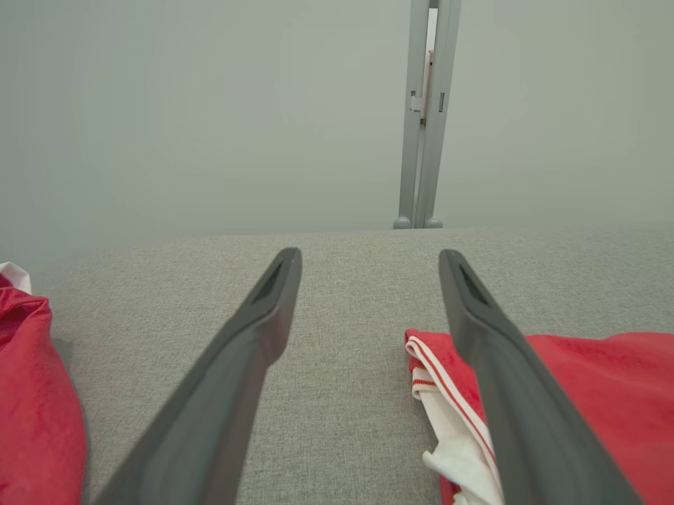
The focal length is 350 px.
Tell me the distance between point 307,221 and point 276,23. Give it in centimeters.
Around 37.5 centimeters, point to point.
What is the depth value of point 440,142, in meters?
Approximately 0.668 meters.
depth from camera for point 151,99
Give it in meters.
Approximately 0.627 meters.
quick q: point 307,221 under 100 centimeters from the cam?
yes
